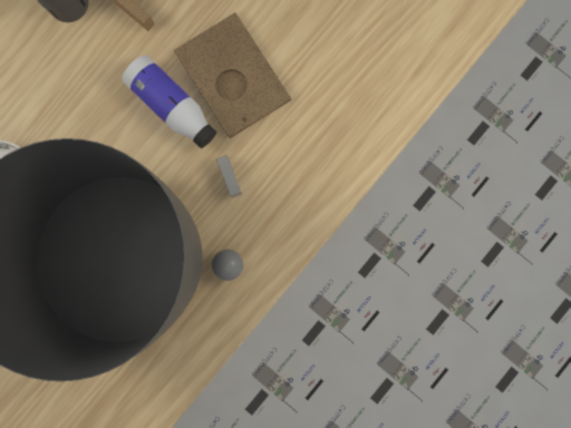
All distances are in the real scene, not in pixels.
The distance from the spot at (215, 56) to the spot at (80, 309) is 368 mm.
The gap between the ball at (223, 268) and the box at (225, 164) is 66 mm.
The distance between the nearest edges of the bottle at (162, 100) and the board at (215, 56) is 12 mm.
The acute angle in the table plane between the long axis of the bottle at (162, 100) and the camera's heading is 43°.
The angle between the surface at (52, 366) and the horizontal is 88°.
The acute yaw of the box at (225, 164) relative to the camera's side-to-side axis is 69°.
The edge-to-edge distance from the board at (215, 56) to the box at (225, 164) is 26 mm.
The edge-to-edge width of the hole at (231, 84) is 41 mm.
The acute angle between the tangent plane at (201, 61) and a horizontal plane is 0°.
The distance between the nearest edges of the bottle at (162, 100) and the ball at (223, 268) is 131 mm.
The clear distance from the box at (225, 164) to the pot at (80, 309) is 54 mm.
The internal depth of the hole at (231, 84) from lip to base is 9 mm.
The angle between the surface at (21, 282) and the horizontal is 85°.
